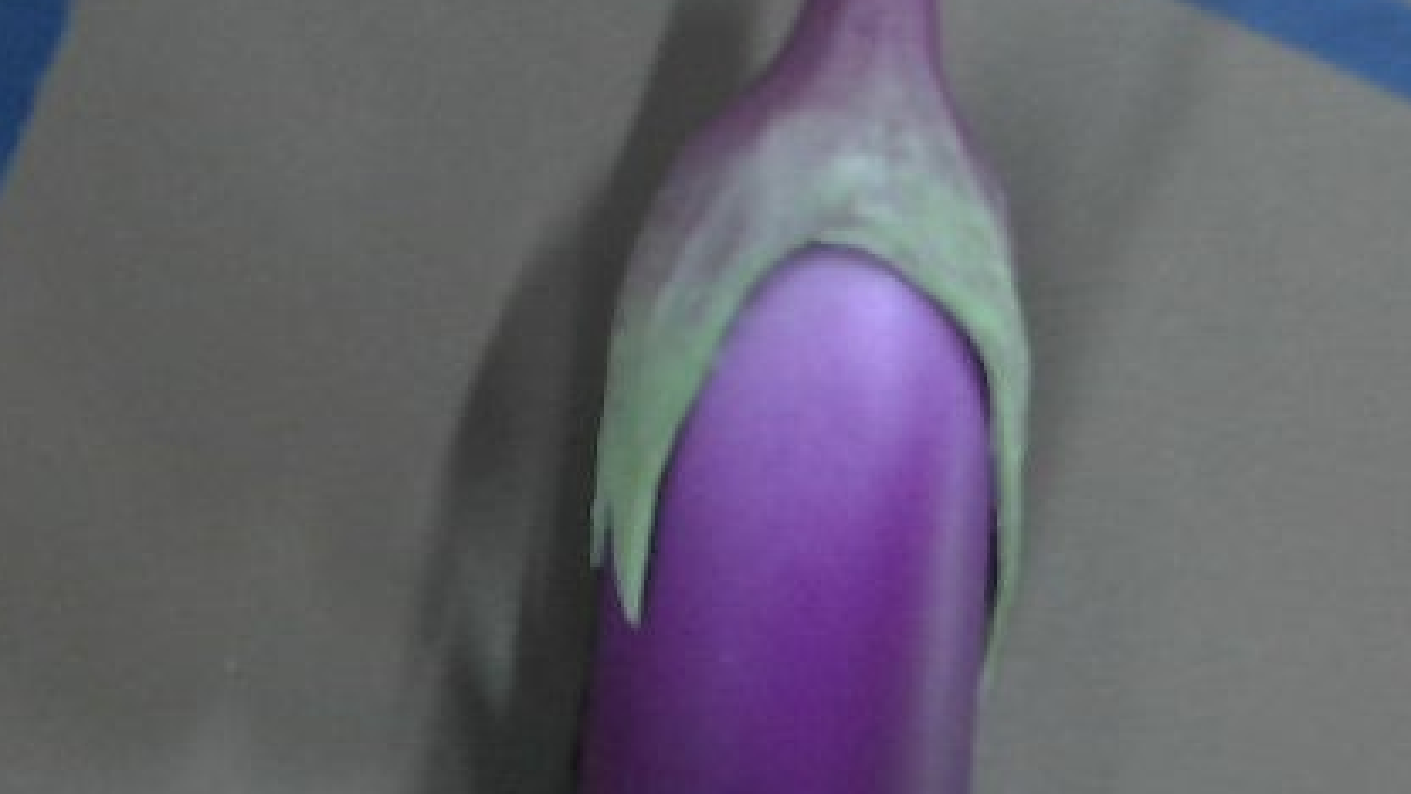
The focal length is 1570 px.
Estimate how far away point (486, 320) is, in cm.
16.6
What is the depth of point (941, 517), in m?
0.128
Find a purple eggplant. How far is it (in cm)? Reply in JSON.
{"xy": [808, 480], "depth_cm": 12.6}
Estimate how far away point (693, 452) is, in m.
0.129
